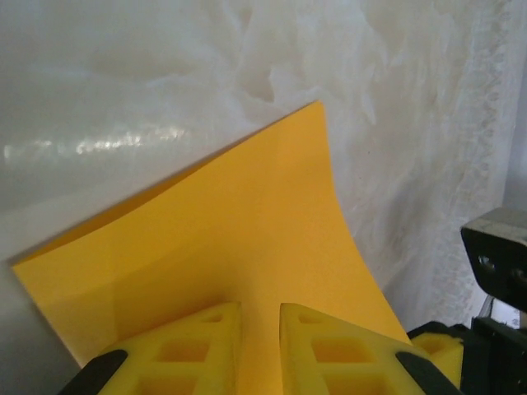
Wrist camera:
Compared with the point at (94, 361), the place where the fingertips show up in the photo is higher.
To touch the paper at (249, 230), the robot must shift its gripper 0.003 meters to the left, 0.021 meters up and 0.014 meters forward.
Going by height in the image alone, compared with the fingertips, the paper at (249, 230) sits higher.
